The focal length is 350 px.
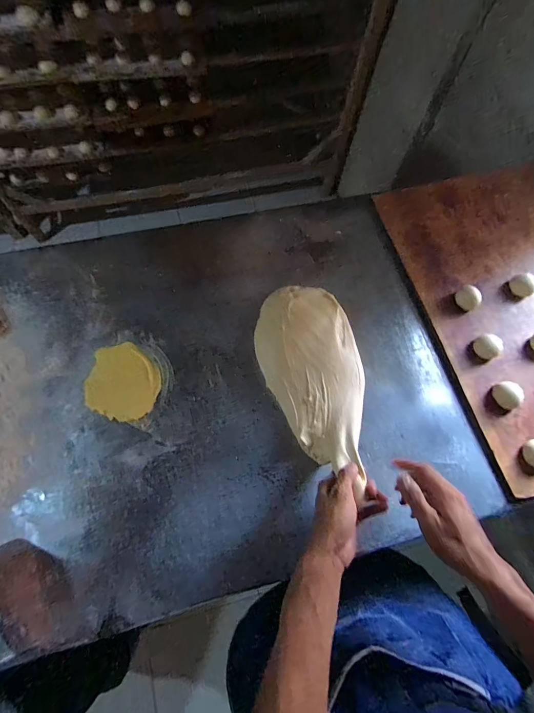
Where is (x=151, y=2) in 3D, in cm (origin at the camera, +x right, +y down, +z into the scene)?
(-35.2, -107.9, 106.1)

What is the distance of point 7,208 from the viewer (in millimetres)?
1489

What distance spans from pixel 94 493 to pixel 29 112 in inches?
54.05

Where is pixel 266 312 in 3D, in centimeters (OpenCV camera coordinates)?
(-0.1, -7.3, 58.1)

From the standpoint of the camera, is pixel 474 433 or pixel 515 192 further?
pixel 515 192

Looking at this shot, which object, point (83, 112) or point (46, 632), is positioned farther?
point (83, 112)

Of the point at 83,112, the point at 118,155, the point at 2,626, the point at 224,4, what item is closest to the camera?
the point at 2,626

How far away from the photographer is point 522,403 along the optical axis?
57.0 centimetres

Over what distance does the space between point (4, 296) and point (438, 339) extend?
763mm

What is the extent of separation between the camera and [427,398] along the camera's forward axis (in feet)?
1.92

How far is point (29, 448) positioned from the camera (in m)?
0.52

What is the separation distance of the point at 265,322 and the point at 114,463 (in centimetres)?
31.7

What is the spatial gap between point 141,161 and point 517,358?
152.4cm

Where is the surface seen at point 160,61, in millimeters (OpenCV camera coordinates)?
(-362, -998, 1179)

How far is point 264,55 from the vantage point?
1145mm

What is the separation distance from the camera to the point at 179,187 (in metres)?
1.56

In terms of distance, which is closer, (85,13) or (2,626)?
(2,626)

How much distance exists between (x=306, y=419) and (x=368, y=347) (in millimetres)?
177

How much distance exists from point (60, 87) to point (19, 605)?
1.48m

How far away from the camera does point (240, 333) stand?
0.59 metres

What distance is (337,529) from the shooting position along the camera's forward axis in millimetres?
405

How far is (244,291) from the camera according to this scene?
635 mm

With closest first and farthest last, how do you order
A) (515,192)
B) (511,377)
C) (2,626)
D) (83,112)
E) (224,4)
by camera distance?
(2,626) < (511,377) < (515,192) < (224,4) < (83,112)
